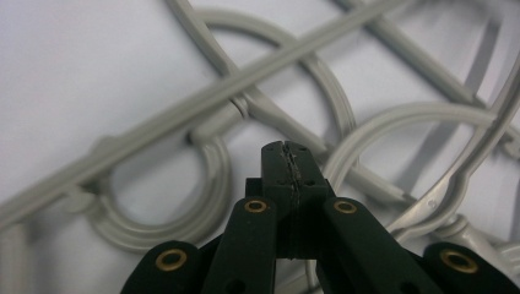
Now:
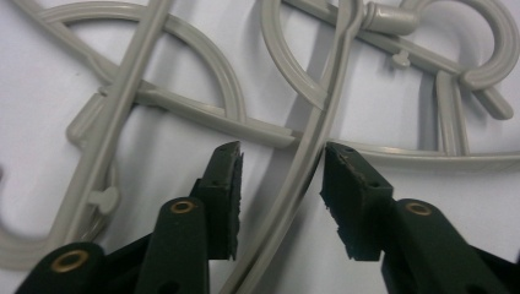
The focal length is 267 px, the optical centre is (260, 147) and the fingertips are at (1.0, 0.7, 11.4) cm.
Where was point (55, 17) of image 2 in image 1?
[201, 16]
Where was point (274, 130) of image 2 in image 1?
[378, 181]
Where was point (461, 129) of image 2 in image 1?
out of view
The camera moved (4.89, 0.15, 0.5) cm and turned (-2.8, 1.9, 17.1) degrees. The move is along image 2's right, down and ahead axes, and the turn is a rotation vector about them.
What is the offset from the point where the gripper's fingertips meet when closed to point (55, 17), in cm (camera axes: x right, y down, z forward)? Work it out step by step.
Same point in image 1: (201, 16)
Lens distortion: small
With the camera's turn undone = (201, 16) rotated by (2.8, -1.9, -17.1) degrees = (151, 24)
Disparity in x = 151 - 55 = 96 px
Pixels from centre = 151 - 260 = -109 px
Depth = (focal length × move right - pixels from centre × move ahead) / disparity = (267 × 4.89 - (-109) × 0.5) / 96 = (1305.63 - (-54.5)) / 96 = 1360.13 / 96 = 14.2 cm
Right of the camera = (x - centre x) × depth / focal length = (55 - 260) × 14.2 / 267 = -10.9 cm
Down from the camera = (y - centre y) × depth / focal length = (17 - 147) × 14.2 / 267 = -6.9 cm
From the fingertips = (right, down, depth) - fingertips = (-10.9, -6.9, 14.2) - (1.0, 0.7, 11.4) = (-11.9, -7.6, 2.8) cm
Would the fingertips close on that exact spot? no
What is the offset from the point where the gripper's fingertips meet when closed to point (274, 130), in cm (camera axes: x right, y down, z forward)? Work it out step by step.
Same point in image 1: (378, 181)
Lens distortion: small
With the camera's turn undone = (378, 181) rotated by (2.8, -1.9, -17.1) degrees = (370, 133)
Disparity in x = 370 - 274 = 96 px
Pixels from centre = 370 - 260 = 110 px
Depth = (focal length × move right - pixels from centre × move ahead) / disparity = (267 × 4.89 - 110 × 0.5) / 96 = (1305.63 - 55) / 96 = 1250.63 / 96 = 13.0 cm
Right of the camera = (x - centre x) × depth / focal length = (274 - 260) × 13.0 / 267 = 0.7 cm
Down from the camera = (y - centre y) × depth / focal length = (130 - 147) × 13.0 / 267 = -0.8 cm
From the fingertips = (right, down, depth) - fingertips = (0.7, -0.8, 13.0) - (1.0, 0.7, 11.4) = (-0.3, -1.5, 1.6) cm
Would the fingertips close on that exact spot? no
